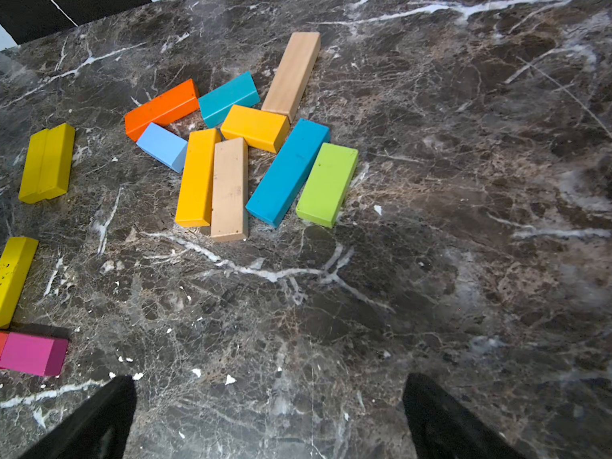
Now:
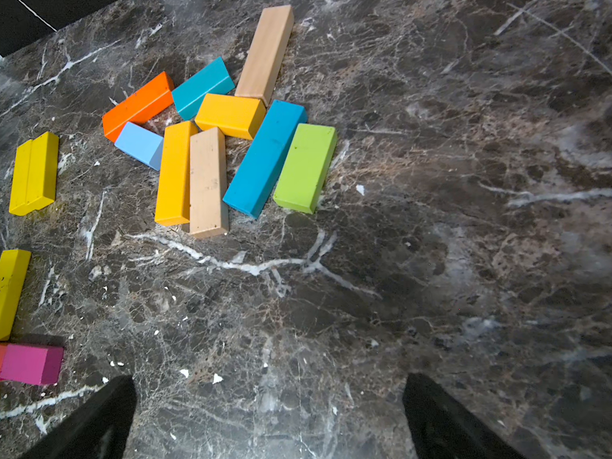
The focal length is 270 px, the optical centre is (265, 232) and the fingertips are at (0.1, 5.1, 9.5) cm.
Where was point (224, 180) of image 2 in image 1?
[247, 188]
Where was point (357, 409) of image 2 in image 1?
[368, 416]
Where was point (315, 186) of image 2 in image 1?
[337, 202]
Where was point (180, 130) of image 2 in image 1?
[206, 136]
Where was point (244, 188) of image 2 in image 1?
[267, 198]
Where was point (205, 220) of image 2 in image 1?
[226, 224]
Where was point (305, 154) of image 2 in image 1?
[329, 172]
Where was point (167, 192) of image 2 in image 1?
[189, 195]
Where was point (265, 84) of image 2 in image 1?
[292, 102]
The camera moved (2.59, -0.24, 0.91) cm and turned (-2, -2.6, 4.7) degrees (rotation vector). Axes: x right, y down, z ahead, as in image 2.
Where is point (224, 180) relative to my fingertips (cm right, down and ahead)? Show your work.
Same point in image 1: (247, 188)
Lens distortion: small
With the camera's turn undone = (247, 188) rotated by (2, 2.6, -4.7) degrees = (255, 180)
Disparity in x = 255 - 224 = 31 px
Pixels from centre = 255 - 265 = -10 px
Depth = (focal length * move right - pixels from centre * move ahead) / disparity = (270 * 2.59 - (-10) * 0.91) / 31 = (699.3 - (-9.1)) / 31 = 708.4 / 31 = 22.9 cm
Right of the camera ≈ -3.4 cm
Down from the camera ≈ -4.2 cm
Offset = (right, down, depth) - fingertips = (-3.4, -4.2, 22.9) - (0.1, 5.1, 9.5) = (-3.5, -9.3, 13.4) cm
Would the fingertips close on that exact spot? no
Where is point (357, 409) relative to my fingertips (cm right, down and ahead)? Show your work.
Same point in image 1: (368, 416)
Lens distortion: small
With the camera's turn undone = (368, 416) rotated by (2, 2.6, -4.7) degrees = (394, 397)
Disparity in x = 394 - 357 = 37 px
Pixels from centre = 394 - 265 = 129 px
Depth = (focal length * move right - pixels from centre * move ahead) / disparity = (270 * 2.59 - 129 * 0.91) / 37 = (699.3 - 117.39) / 37 = 581.91 / 37 = 15.7 cm
Right of the camera ≈ 5.4 cm
Down from the camera ≈ 9.6 cm
Offset = (right, down, depth) - fingertips = (5.4, 9.6, 15.7) - (0.1, 5.1, 9.5) = (5.3, 4.5, 6.2) cm
Would the fingertips close on that exact spot? no
